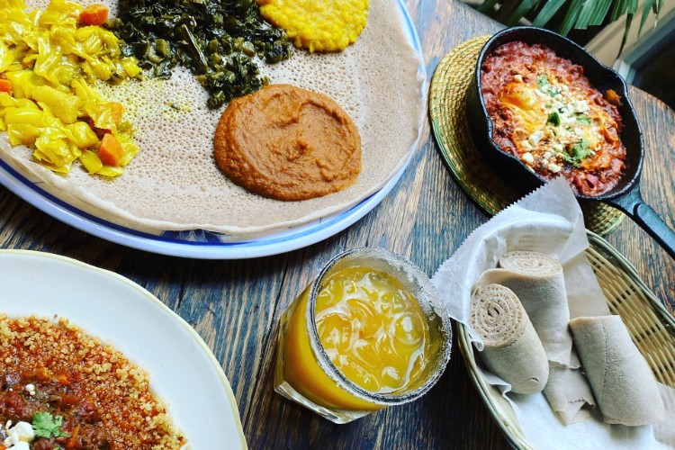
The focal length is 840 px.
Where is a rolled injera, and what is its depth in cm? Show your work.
Location: (616, 372)
Endpoints: (586, 317), (646, 424)
Size in the image = sqrt((646 - 586)^2 + (424 - 317)^2) = 123 px
Actual size: about 7.6 cm
Depth = focal length * actual size / size in the image = 840 * 7.6 / 123 = 51.9 cm
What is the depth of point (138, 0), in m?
0.560
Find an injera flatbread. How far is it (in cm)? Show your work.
Location: (508, 339)
Endpoints: (482, 287), (535, 392)
Size in the image = sqrt((535 - 482)^2 + (392 - 287)^2) = 118 px
Actual size: about 7.0 cm
Depth = focal length * actual size / size in the image = 840 * 7.0 / 118 = 49.8 cm
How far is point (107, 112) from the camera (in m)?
0.511
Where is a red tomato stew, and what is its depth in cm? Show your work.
Location: (553, 117)
Endpoints: (490, 54), (616, 184)
Size in the image = sqrt((616 - 490)^2 + (184 - 54)^2) = 181 px
Actual size: about 13.9 cm
Depth = focal length * actual size / size in the image = 840 * 13.9 / 181 = 64.5 cm
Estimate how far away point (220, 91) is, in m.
0.561
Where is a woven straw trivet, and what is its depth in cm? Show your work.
Location: (467, 151)
Endpoints: (431, 81), (600, 234)
Size in the image = sqrt((600 - 431)^2 + (234 - 81)^2) = 228 px
Actual size: about 17.2 cm
Depth = focal length * actual size / size in the image = 840 * 17.2 / 228 = 63.4 cm
